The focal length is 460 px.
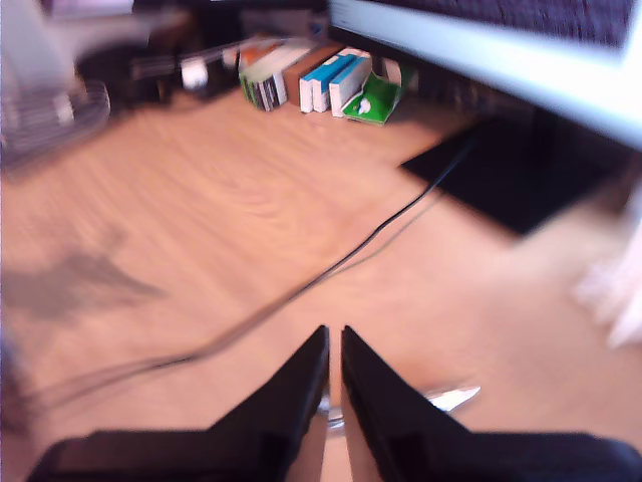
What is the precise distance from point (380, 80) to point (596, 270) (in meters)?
0.432

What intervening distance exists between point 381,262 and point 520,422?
0.619ft

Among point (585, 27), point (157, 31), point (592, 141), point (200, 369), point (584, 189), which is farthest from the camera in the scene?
point (157, 31)

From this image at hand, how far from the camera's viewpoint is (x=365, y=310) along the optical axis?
0.414m

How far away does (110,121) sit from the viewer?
862 mm

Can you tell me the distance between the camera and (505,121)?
1.897 feet

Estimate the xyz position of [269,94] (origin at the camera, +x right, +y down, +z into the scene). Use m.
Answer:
(-0.092, -0.232, 0.727)

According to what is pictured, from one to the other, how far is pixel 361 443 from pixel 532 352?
0.304 meters

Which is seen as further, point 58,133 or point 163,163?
point 58,133

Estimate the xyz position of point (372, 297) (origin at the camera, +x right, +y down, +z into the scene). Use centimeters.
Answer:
(4.2, 5.3, 42.3)

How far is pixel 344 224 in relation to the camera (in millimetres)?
508

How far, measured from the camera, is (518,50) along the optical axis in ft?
1.305

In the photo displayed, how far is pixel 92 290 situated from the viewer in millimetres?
507

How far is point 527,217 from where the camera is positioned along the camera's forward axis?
45.3 centimetres

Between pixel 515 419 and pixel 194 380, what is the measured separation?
0.257 meters

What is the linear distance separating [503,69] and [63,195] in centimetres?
62.0

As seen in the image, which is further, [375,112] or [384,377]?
[375,112]

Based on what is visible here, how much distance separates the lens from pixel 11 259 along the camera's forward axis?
581mm

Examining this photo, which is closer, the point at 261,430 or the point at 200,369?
the point at 261,430

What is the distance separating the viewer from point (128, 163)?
72.1 centimetres

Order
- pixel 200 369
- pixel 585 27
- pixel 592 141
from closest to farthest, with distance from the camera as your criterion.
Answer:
pixel 585 27, pixel 200 369, pixel 592 141

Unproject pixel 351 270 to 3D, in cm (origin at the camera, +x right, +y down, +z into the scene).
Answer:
(2.4, 3.0, 45.4)

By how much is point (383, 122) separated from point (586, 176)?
0.899ft
